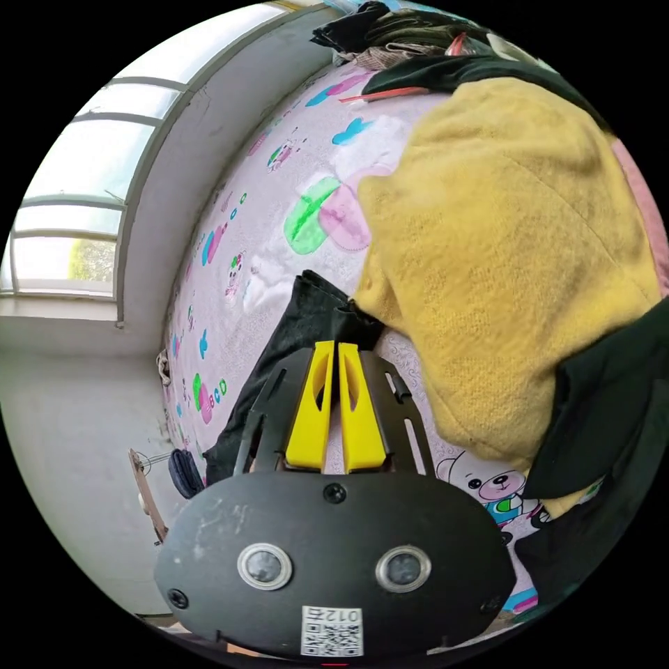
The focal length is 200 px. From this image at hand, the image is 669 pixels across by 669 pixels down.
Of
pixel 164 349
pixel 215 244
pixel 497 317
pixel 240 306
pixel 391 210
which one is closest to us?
pixel 497 317

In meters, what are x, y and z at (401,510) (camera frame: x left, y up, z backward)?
(-0.018, -0.044, -0.039)

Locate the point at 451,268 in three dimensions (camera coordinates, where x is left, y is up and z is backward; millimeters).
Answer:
(-72, 47, -105)

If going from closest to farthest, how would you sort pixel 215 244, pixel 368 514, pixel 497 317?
pixel 368 514, pixel 497 317, pixel 215 244

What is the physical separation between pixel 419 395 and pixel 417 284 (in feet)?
0.392

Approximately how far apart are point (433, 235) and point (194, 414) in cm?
99.6

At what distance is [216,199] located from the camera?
708mm

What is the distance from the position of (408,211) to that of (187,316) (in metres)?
1.035

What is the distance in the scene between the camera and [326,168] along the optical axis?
0.282 metres

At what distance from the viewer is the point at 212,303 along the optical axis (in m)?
0.557

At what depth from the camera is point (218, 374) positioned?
501mm

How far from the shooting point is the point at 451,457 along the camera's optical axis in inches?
6.60

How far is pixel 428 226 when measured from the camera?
0.367 ft

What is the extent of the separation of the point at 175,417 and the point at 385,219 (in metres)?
1.648

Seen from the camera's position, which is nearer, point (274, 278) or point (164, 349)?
point (274, 278)

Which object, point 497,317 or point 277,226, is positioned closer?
point 497,317

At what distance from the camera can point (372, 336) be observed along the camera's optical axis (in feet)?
0.722

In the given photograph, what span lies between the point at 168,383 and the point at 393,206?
1.792m

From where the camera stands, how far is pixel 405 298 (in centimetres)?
14.1

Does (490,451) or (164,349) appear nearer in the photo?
(490,451)

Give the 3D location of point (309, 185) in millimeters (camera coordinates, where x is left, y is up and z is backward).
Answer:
(52, 305, -306)

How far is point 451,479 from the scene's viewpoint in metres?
0.164

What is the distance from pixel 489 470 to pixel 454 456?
0.044 metres
